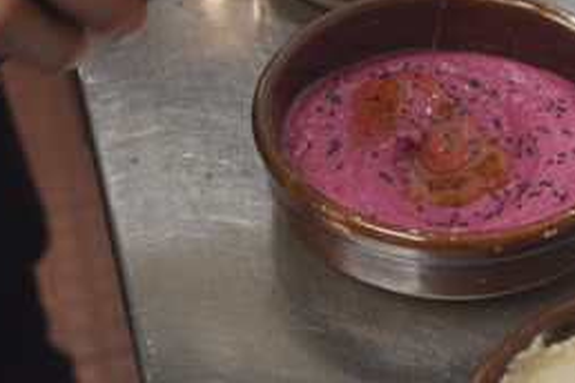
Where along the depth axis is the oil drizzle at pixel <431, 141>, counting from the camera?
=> 54.5 cm
